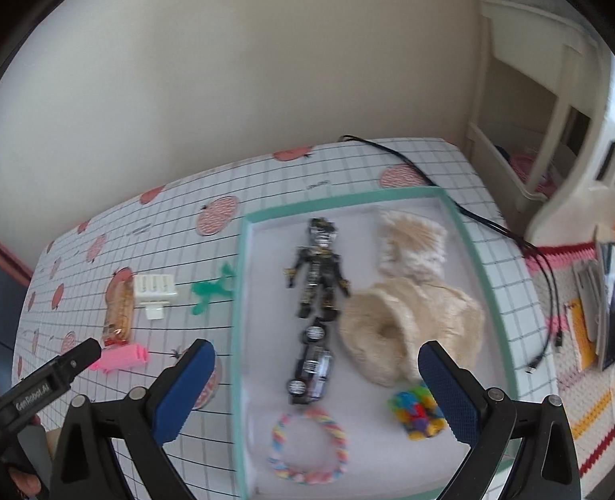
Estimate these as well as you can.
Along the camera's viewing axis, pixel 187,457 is 15.5 cm out.
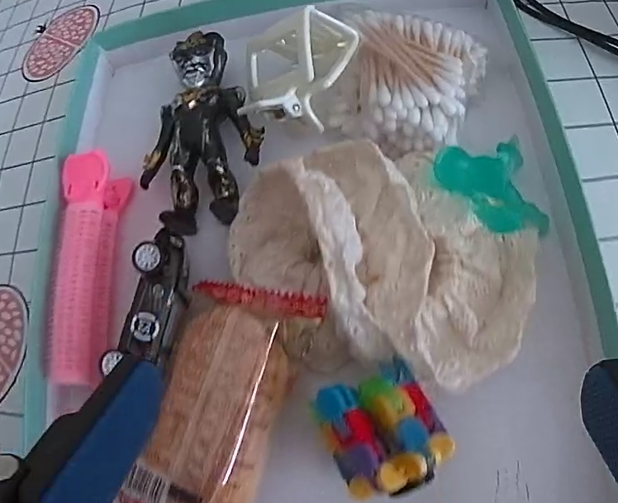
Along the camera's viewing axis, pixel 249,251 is 20.2 cm out.
